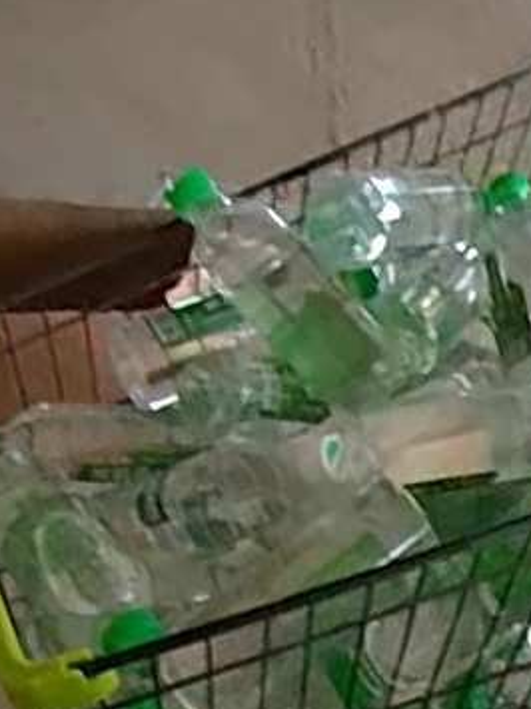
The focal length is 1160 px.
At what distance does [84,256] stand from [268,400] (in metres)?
1.015

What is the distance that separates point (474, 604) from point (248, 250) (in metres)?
0.319

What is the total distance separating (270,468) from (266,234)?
17.8 cm

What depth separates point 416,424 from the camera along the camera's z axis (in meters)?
0.742

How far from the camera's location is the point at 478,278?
0.895 metres

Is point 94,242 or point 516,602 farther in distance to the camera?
point 94,242

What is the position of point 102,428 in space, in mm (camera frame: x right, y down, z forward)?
(-116, 53, 839)

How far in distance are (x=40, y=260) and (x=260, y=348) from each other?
3.251 feet

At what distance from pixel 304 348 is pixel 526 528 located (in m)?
0.281

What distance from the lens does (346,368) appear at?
83.8cm

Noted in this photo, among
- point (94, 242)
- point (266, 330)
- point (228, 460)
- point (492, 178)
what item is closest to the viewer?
point (228, 460)

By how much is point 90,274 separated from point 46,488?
998mm

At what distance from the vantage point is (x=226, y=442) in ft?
2.503

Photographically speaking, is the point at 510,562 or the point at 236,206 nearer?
the point at 510,562

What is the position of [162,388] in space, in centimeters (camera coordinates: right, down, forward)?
(-7.0, 2.4, 80.5)

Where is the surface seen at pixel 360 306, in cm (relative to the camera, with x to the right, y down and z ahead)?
(6.8, -3.4, 83.0)

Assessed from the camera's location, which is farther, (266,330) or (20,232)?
(20,232)

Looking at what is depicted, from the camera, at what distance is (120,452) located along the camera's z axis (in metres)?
0.826

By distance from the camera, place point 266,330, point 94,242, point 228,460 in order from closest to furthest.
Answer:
point 228,460 → point 266,330 → point 94,242

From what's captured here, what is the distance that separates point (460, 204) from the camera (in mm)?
855

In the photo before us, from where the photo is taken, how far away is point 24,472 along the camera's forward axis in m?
0.774

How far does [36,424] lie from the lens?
0.833m

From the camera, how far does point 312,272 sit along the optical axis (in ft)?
2.735
